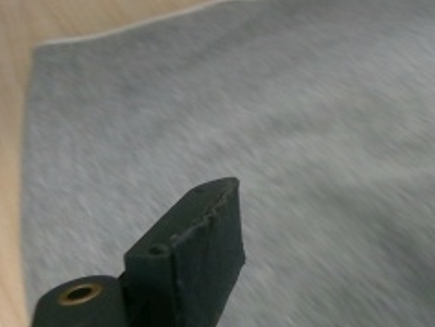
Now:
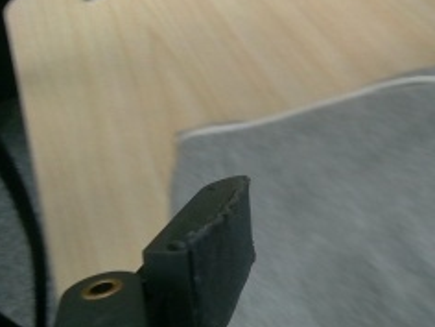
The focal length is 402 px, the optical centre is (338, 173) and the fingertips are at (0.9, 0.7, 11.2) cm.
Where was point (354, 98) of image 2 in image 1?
[186, 14]
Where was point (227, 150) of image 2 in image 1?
[75, 55]
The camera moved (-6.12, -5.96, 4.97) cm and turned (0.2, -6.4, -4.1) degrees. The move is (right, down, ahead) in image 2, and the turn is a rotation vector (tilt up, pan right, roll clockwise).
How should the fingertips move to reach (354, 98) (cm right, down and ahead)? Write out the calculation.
Same point in image 1: (186, 14)
Lens distortion: small
Corrected for the turn = (186, 14) rotated by (-0.2, 6.4, 4.1) degrees = (247, 12)
Disparity in x = 247 - 354 = -107 px
Pixels from centre = 247 - 338 = -91 px
Depth = (focal length × move right - pixels from centre × move ahead) / disparity = (402 × (-6.12) - (-91) × 4.97) / (-107) = (-2460.24 - (-452.27)) / (-107) = -2007.97 / (-107) = 18.8 cm
Right of the camera = (x - centre x) × depth / focal length = (354 - 338) × 18.8 / 402 = 0.7 cm
Down from the camera = (y - centre y) × depth / focal length = (98 - 173) × 18.8 / 402 = -3.5 cm
From the fingertips = (right, down, depth) - fingertips = (0.7, -3.5, 18.8) - (0.9, 0.7, 11.2) = (-0.2, -4.2, 7.6) cm
If I closed now, would that point be between the fingertips? no
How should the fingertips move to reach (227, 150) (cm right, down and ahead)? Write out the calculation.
Same point in image 1: (75, 55)
Lens distortion: small
Corrected for the turn = (75, 55) rotated by (-0.2, 6.4, 4.1) degrees = (143, 48)
Disparity in y = 48 - 150 = -102 px
Pixels from centre = 48 - 173 = -125 px
Depth = (focal length × move down - pixels from centre × move ahead) / disparity = (402 × (-5.96) - (-125) × 4.97) / (-102) = (-2395.92 - (-621.25)) / (-102) = -1774.67 / (-102) = 17.4 cm
Right of the camera = (x - centre x) × depth / focal length = (227 - 338) × 17.4 / 402 = -4.8 cm
Down from the camera = (y - centre y) × depth / focal length = (150 - 173) × 17.4 / 402 = -1.0 cm
From the fingertips = (right, down, depth) - fingertips = (-4.8, -1.0, 17.4) - (0.9, 0.7, 11.2) = (-5.7, -1.7, 6.2) cm
If I closed now, would that point be between the fingertips? no
